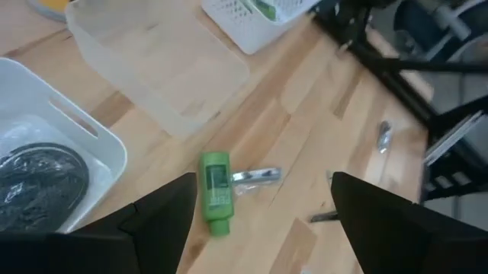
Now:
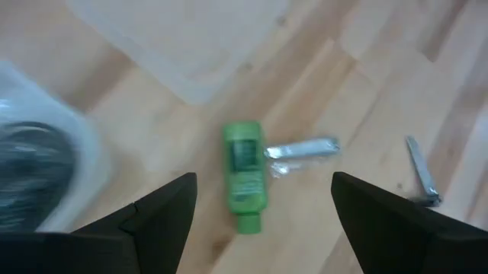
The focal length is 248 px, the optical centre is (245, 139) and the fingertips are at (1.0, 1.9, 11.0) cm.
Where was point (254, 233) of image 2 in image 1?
[224, 235]
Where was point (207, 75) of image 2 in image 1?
[189, 118]
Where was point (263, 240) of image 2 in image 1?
[230, 242]
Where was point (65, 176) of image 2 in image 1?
[80, 187]
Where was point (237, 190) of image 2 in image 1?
[212, 202]
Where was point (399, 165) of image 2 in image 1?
[322, 190]
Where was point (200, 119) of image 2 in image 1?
[183, 149]
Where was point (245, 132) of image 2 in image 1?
[218, 159]
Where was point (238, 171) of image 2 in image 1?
[213, 187]
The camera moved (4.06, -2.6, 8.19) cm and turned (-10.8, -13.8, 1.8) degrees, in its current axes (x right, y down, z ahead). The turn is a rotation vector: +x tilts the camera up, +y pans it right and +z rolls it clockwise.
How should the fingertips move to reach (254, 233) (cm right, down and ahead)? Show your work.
In image 1: (224, 235)
Lens distortion: small
With the camera's turn undone = (224, 235) rotated by (10.8, 13.8, -1.8) degrees = (286, 184)
Disparity in y = 184 − 233 = -49 px
Pixels from centre = 184 − 139 = 45 px
Depth = (focal length × move down − pixels from centre × move ahead) / disparity = (248 × (-2.6) − 45 × 8.19) / (-49) = (-644.8 − 368.55) / (-49) = -1013.35 / (-49) = 20.7 cm
Right of the camera = (x − centre x) × depth / focal length = (254 − 245) × 20.7 / 248 = 0.8 cm
Down from the camera = (y − centre y) × depth / focal length = (233 − 139) × 20.7 / 248 = 7.8 cm
From the fingertips = (right, down, depth) − fingertips = (0.8, 7.8, 20.7) − (1.0, 1.9, 11.0) = (-0.2, 5.9, 9.7) cm
Between the fingers? no
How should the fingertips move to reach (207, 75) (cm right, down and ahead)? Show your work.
In image 1: (189, 118)
Lens distortion: small
With the camera's turn undone = (189, 118) rotated by (10.8, 13.8, -1.8) degrees = (248, 71)
Disparity in x = 248 − 207 = 41 px
Pixels from centre = 248 − 245 = 3 px
Depth = (focal length × move right − pixels from centre × move ahead) / disparity = (248 × 4.06 − 3 × 8.19) / 41 = (1006.88 − 24.57) / 41 = 982.31 / 41 = 24.0 cm
Right of the camera = (x − centre x) × depth / focal length = (207 − 245) × 24.0 / 248 = -3.7 cm
Down from the camera = (y − centre y) × depth / focal length = (75 − 139) × 24.0 / 248 = -6.2 cm
From the fingertips = (right, down, depth) − fingertips = (-3.7, -6.2, 24.0) − (1.0, 1.9, 11.0) = (-4.7, -8.1, 13.0) cm
Between the fingers? no
